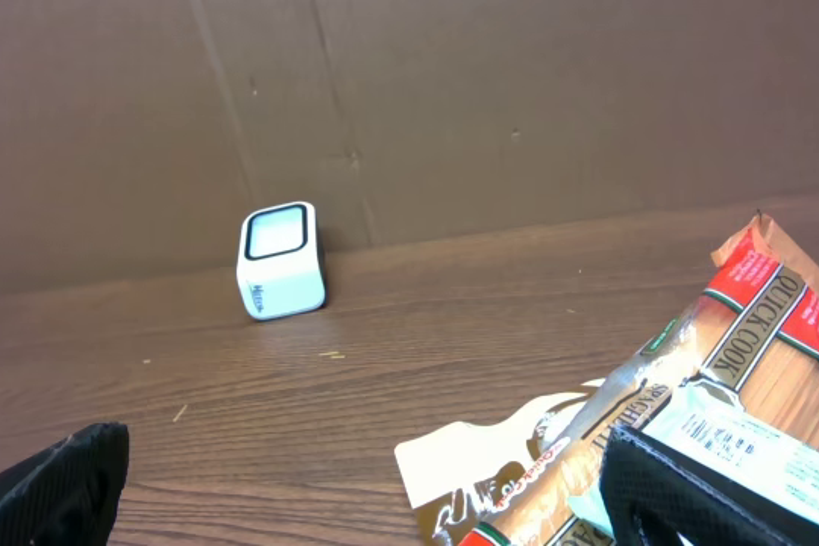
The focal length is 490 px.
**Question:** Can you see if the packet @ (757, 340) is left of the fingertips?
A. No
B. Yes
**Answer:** A

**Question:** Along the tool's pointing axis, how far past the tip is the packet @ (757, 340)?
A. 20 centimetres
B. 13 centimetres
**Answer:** B

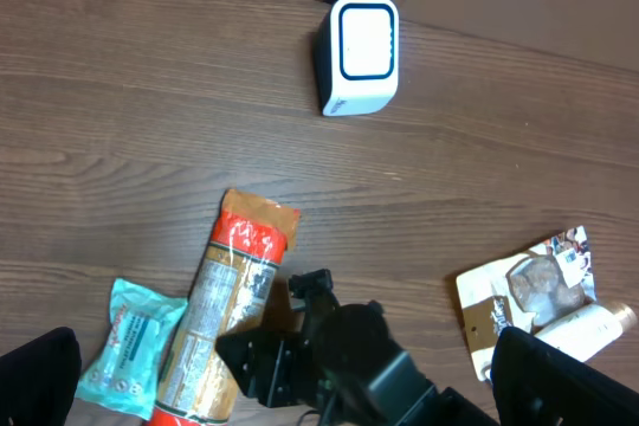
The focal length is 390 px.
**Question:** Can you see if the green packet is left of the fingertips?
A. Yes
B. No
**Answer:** A

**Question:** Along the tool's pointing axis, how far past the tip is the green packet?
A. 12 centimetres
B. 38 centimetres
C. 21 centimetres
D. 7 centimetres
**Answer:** C

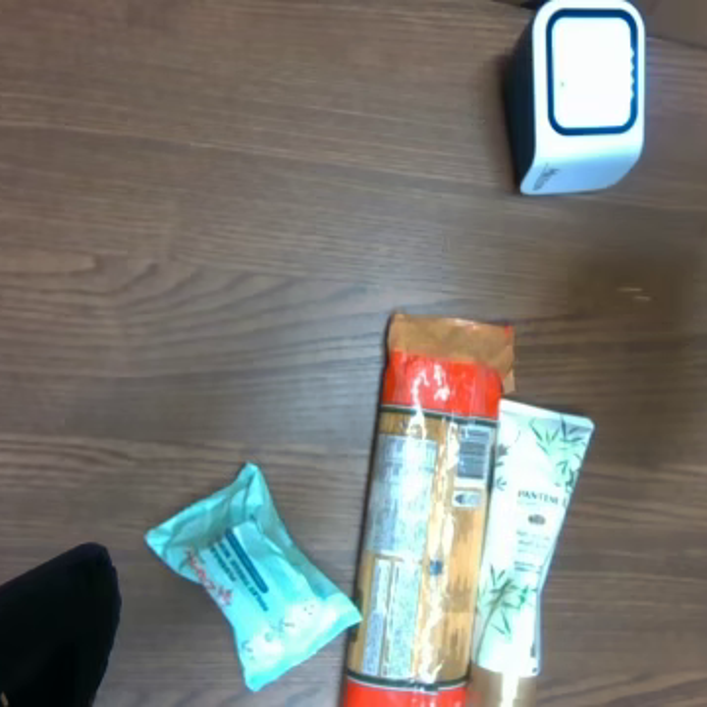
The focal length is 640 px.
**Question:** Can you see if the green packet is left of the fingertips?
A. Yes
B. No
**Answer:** A

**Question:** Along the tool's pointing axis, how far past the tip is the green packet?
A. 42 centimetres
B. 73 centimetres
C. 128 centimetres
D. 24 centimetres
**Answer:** D

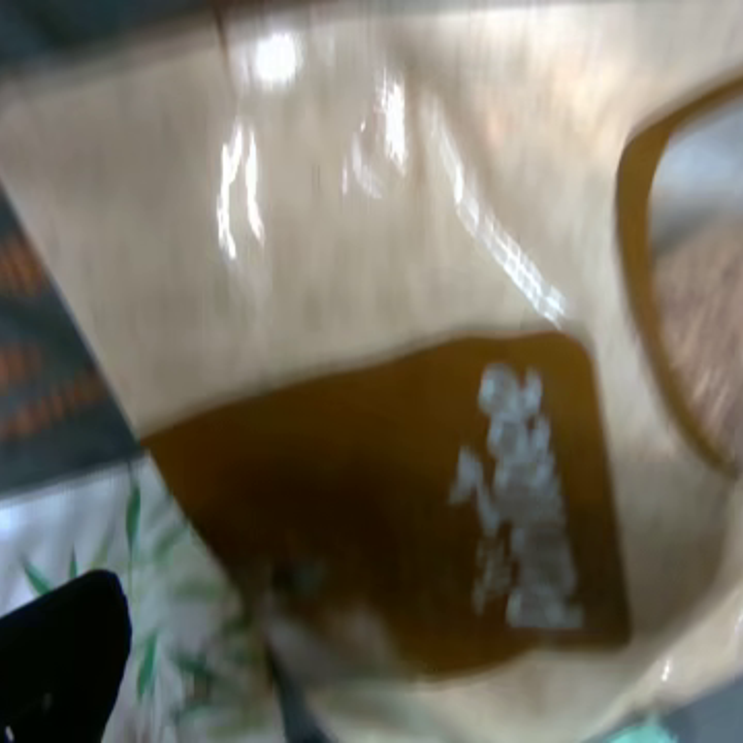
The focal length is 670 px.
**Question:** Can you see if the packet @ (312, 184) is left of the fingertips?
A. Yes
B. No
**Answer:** A

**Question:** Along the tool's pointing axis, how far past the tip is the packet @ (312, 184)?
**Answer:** 2 centimetres.

